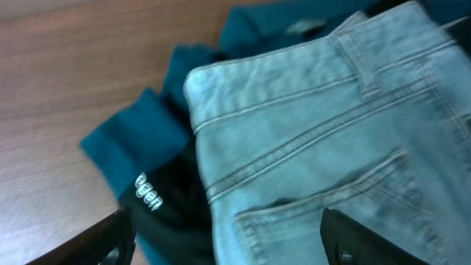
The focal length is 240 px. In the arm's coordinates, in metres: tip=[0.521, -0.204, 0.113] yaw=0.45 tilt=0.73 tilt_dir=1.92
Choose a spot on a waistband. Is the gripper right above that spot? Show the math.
Waistband: pixel (231, 87)
Spot straight below the gripper: (224, 213)
Offset right in the picture ~ 0.002 m
Offset up in the picture ~ 0.079 m
Picture right, in the arm's axes = (cos(yaw), sin(yaw)) = (cos(0.45), sin(0.45)) = (0.900, 0.435)
Picture up, in the arm's axes = (-sin(yaw), cos(yaw)) = (-0.435, 0.900)
Move = offset right * picture right + offset up * picture up = 0.002 * (0.900, 0.435) + 0.079 * (-0.435, 0.900) = (-0.033, 0.072) m
Goal = tip + move = (0.521, -0.204) + (-0.033, 0.072) = (0.488, -0.132) m
Distance to move = sqrt((-0.033)**2 + 0.072**2) = 0.079 m
Lined up (within 0.02 m)? 0.079 >= 0.02, so no
